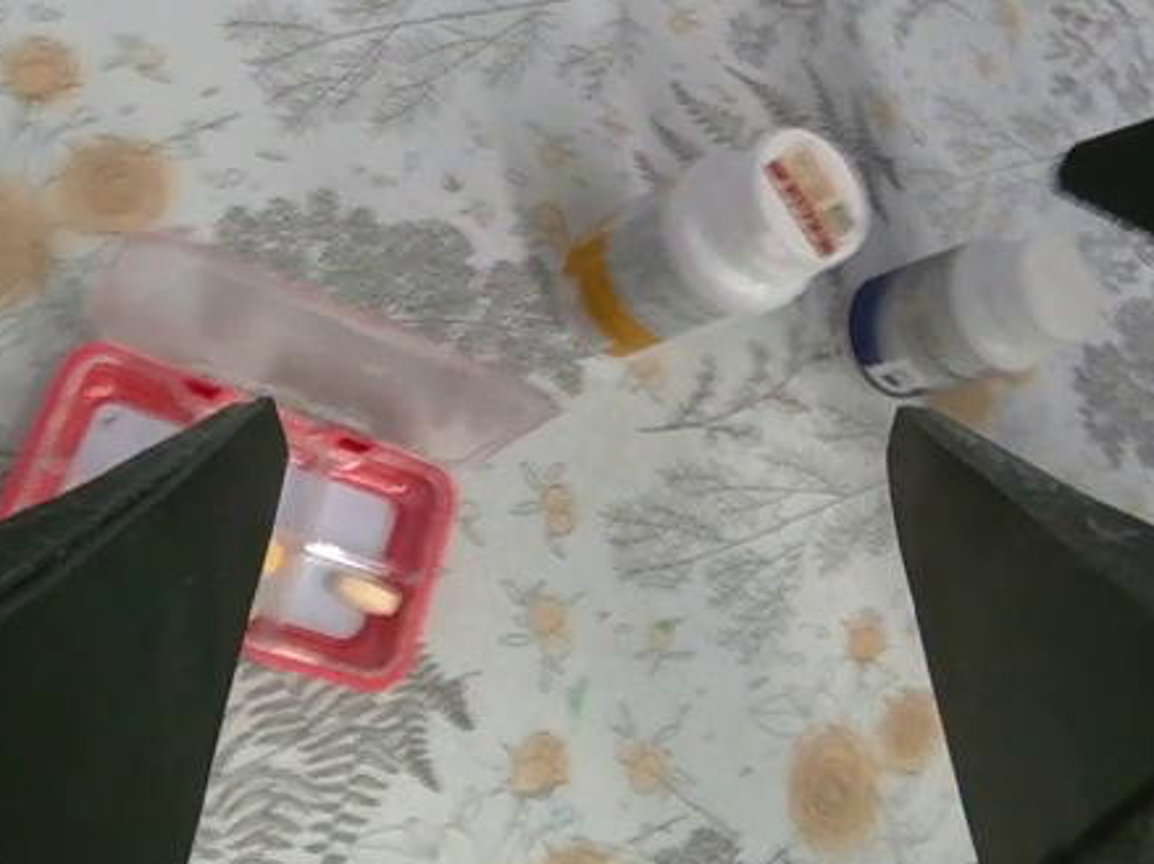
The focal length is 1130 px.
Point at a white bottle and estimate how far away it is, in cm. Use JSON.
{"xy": [711, 253], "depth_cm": 31.5}
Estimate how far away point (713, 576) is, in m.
0.390
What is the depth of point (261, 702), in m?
0.308
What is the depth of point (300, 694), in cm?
31.3
